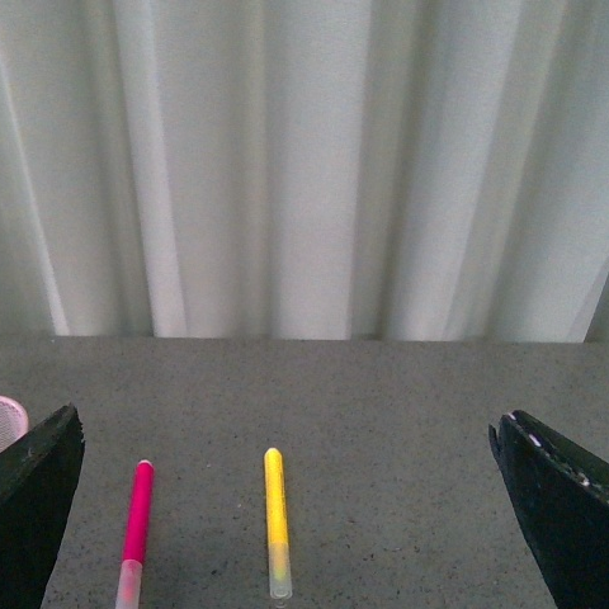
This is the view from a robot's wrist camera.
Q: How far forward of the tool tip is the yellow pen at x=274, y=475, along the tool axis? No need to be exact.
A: 23 centimetres
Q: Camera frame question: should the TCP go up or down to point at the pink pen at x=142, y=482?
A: down
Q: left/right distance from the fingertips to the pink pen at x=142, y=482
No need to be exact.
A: left by 9 centimetres
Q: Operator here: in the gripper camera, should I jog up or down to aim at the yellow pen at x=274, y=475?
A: down
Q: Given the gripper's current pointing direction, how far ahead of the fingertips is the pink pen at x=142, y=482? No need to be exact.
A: 23 centimetres
